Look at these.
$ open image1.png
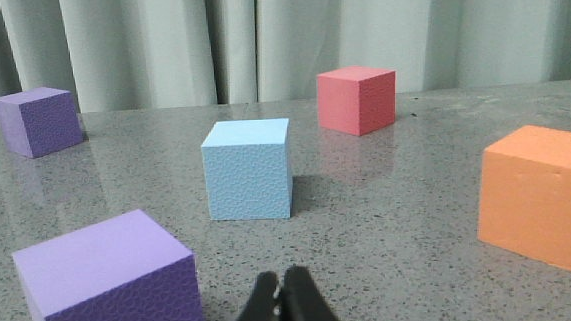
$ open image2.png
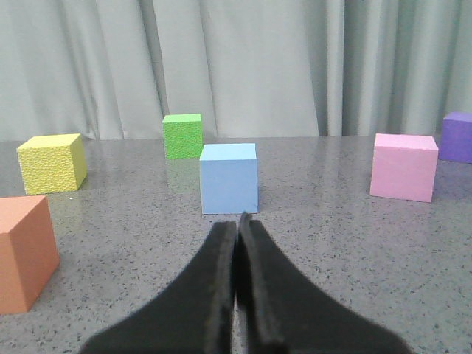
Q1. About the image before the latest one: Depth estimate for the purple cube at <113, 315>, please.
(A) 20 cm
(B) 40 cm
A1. (A)

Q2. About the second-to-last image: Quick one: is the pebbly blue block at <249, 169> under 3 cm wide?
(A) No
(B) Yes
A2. (A)

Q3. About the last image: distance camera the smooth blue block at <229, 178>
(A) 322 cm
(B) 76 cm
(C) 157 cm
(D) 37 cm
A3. (D)

